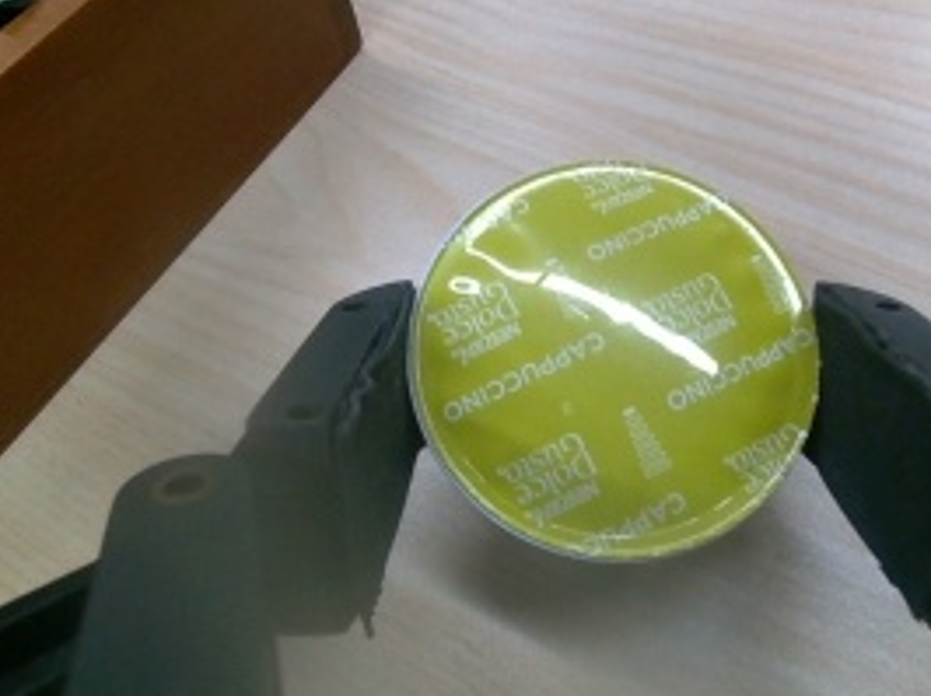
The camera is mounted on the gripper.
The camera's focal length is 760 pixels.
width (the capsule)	4.7 centimetres
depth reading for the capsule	8.7 centimetres
